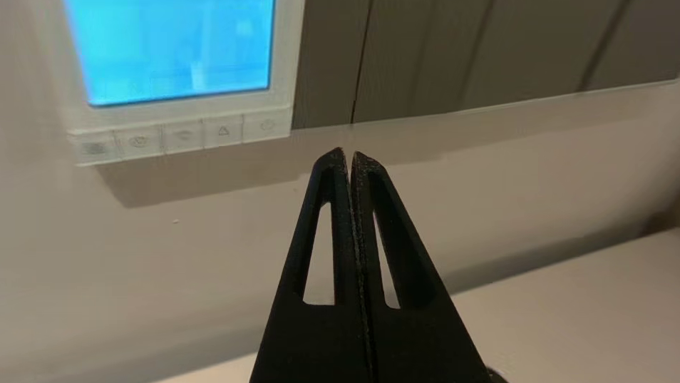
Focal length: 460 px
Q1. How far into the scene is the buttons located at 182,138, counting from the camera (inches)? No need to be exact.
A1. 7 in

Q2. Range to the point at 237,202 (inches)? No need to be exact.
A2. 10 in

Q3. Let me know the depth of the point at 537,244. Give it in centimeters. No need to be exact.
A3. 43 cm

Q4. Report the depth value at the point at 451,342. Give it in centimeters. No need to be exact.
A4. 8 cm

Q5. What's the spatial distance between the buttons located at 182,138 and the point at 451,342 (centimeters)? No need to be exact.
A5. 14 cm

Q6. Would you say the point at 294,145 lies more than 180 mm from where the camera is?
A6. yes

